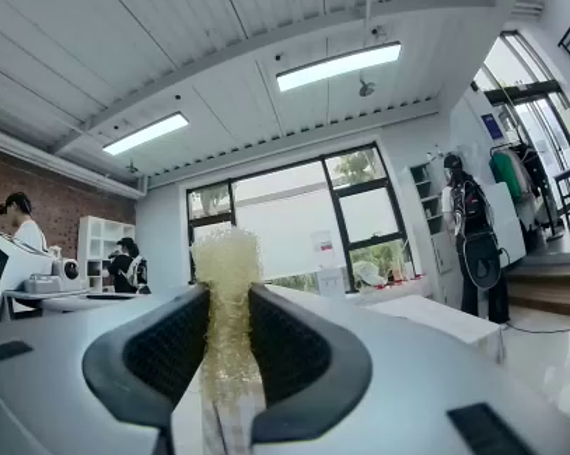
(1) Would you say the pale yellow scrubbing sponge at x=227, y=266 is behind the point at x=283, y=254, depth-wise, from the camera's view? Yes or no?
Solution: no
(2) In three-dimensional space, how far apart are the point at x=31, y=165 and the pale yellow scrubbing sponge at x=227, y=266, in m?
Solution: about 3.859 meters
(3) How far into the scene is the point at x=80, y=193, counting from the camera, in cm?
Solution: about 241.9 centimeters
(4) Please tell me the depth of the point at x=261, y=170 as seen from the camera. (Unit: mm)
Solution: about 3774 millimeters
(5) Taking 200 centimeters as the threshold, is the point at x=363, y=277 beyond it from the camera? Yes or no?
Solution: yes
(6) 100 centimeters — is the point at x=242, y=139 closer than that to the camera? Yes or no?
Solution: no
